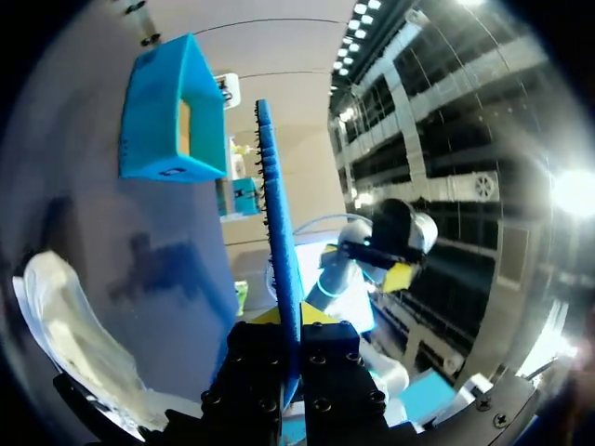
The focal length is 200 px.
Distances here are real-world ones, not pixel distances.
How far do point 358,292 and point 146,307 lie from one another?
6.322ft

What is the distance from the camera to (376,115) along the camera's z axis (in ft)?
15.082

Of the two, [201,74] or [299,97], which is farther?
[299,97]

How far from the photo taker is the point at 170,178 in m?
0.419

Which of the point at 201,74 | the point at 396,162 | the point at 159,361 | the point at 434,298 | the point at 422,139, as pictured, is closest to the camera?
the point at 159,361

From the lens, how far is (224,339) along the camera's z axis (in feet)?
2.134

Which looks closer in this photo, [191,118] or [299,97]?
[191,118]

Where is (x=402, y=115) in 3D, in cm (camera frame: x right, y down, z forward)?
(258.3, -272.4, 371.8)

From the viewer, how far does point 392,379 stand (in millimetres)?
344

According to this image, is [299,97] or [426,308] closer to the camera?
[299,97]

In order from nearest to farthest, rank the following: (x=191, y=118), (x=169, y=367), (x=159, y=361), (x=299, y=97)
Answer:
1. (x=159, y=361)
2. (x=169, y=367)
3. (x=191, y=118)
4. (x=299, y=97)

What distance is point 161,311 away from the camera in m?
0.327

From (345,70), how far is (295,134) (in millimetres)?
4343

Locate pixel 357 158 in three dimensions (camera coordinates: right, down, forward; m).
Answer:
(2.036, -2.289, 6.029)

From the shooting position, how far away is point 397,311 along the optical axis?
508.0 cm

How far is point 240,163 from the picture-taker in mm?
1821

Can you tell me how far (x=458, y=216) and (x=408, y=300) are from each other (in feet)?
9.449

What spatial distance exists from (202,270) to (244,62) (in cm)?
215.7

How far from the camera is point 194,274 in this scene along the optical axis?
549 mm

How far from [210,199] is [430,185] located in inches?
175.80

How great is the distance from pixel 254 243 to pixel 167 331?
2.000 meters

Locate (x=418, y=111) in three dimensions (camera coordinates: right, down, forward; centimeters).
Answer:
(270.9, -257.1, 314.8)

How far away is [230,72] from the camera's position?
158.3cm
